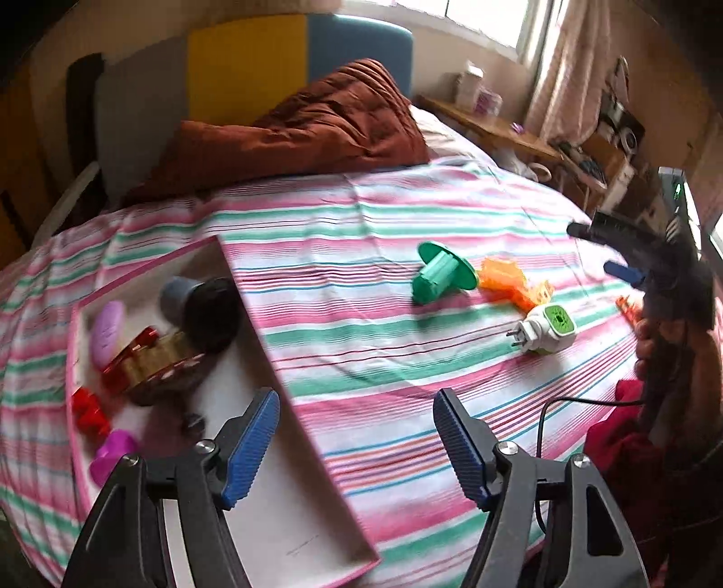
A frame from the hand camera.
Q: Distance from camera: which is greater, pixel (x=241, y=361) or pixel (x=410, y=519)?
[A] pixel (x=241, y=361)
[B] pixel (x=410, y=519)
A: A
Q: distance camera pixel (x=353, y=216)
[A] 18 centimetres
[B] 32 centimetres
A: B
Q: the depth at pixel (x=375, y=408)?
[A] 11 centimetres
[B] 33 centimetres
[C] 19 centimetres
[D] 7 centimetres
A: C
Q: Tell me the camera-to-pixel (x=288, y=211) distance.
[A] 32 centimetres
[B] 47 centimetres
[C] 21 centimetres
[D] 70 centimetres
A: A
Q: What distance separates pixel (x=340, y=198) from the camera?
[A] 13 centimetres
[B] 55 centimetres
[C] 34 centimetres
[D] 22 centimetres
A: C
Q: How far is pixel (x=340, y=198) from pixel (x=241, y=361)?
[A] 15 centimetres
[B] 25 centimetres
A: B
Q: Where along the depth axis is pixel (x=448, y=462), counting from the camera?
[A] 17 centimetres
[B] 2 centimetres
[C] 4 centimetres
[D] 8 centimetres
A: A
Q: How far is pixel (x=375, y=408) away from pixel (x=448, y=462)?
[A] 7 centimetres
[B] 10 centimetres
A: A
